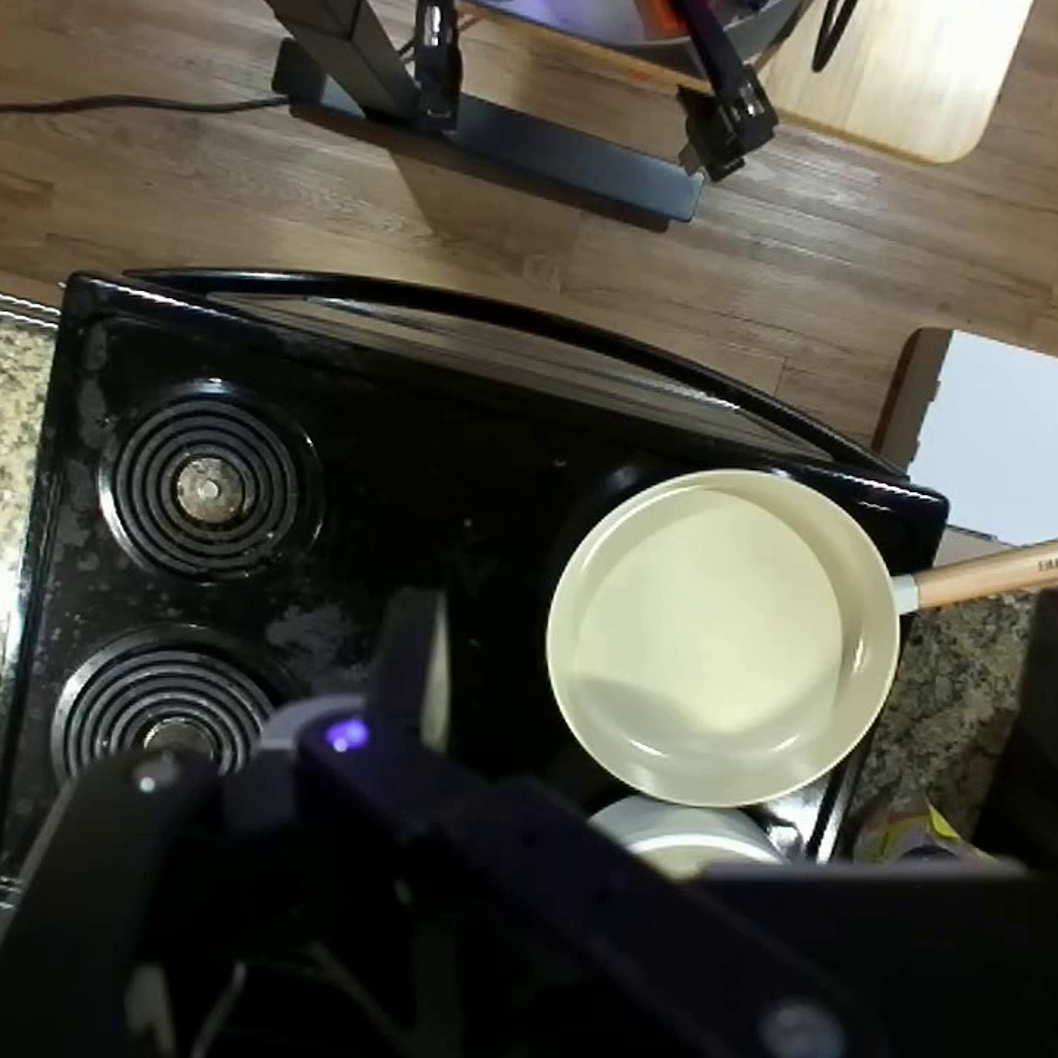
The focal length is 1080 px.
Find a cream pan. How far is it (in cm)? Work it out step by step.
Pixel: (711, 634)
Opposite edges: (697, 473), (879, 708)
Apparent size = sqrt((879 - 697)^2 + (708 - 473)^2) = 297 px
Real size: about 22.9 cm
Distance from the camera = focal length * real size / apparent size = 1080 * 22.9 / 297 = 83.3 cm
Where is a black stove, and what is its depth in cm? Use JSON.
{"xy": [462, 443], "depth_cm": 79.1}
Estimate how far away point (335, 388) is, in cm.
78.1
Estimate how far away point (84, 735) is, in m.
0.824
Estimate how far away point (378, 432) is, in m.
0.788
